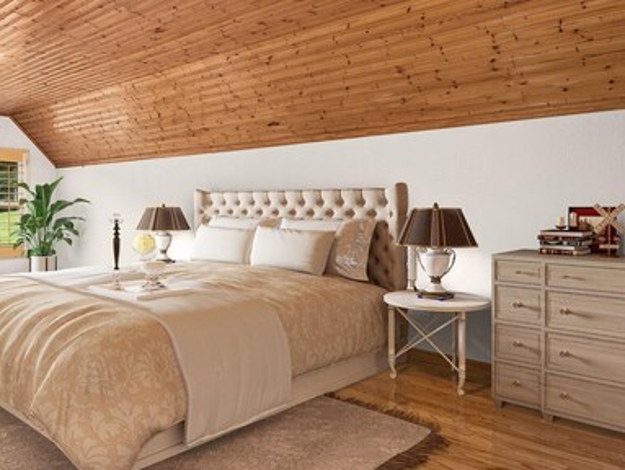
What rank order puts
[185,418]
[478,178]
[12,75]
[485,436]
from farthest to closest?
1. [12,75]
2. [478,178]
3. [485,436]
4. [185,418]

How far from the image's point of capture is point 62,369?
2.22 m

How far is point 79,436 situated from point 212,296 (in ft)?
3.66

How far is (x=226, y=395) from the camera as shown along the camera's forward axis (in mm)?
2608

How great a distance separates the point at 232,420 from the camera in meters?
2.65

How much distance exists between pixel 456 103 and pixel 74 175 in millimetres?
5498

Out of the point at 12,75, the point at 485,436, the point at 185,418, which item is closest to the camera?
the point at 185,418

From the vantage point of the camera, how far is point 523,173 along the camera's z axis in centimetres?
397

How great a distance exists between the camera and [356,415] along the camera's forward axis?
315 cm

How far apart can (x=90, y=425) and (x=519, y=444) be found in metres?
2.04

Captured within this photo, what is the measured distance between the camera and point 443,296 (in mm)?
3705

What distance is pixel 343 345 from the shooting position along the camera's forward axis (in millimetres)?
3549

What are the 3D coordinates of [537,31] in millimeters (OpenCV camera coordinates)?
(1223, -1127, 3298)

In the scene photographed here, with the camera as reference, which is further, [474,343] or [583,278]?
[474,343]

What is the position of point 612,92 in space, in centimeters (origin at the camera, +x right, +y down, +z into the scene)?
(171, -83, 352)

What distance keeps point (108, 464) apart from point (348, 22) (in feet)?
9.60

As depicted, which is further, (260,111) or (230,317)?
(260,111)

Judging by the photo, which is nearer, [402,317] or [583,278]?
[583,278]

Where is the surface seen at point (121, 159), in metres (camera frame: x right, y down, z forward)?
(-2.40, -0.95, 6.70)

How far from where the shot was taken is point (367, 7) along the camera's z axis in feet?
11.2

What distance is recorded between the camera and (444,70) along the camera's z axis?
3.77 m

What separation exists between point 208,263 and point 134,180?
2.54 metres

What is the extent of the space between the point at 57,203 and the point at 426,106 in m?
5.23
